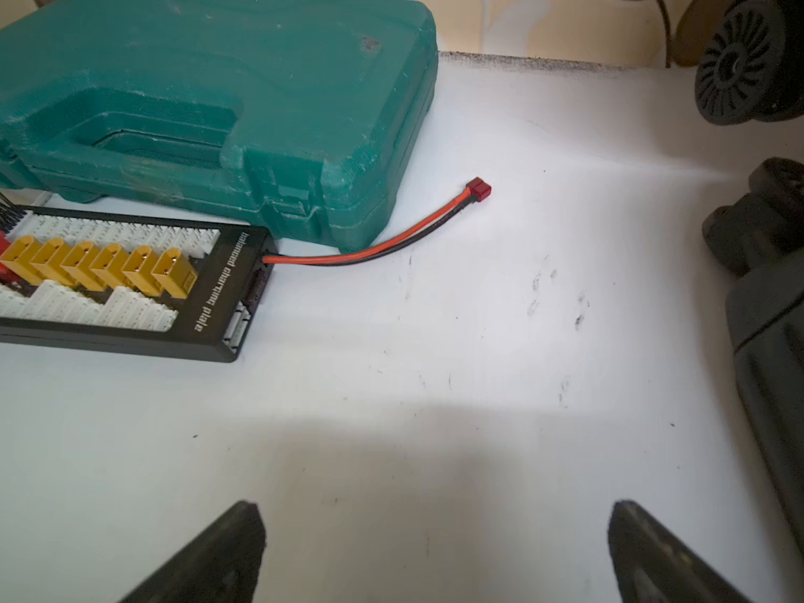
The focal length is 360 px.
left-right and up-down from the tool axis to the red plug at pixel (478, 187): Right 1.1 inches / up 2.1 inches
the red plug at pixel (478, 187) distance along gripper axis: 6.8 inches
